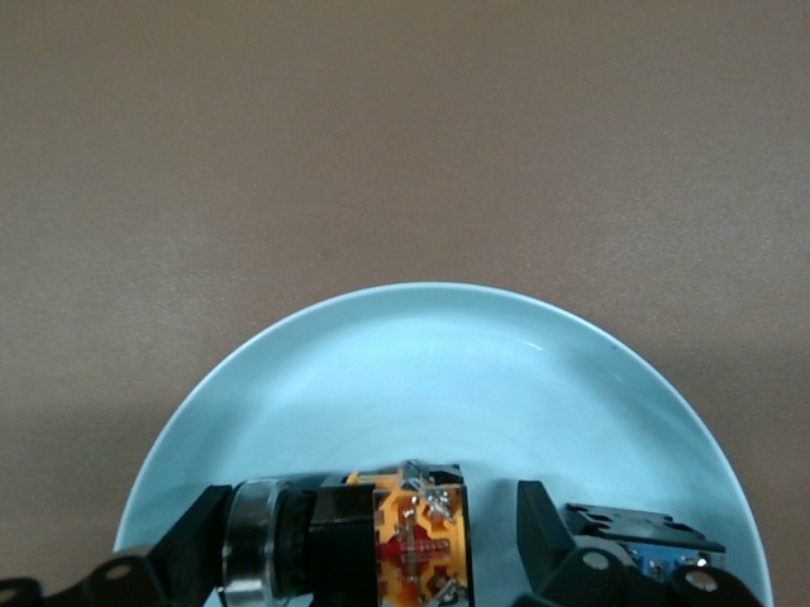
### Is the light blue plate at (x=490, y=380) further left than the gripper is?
no

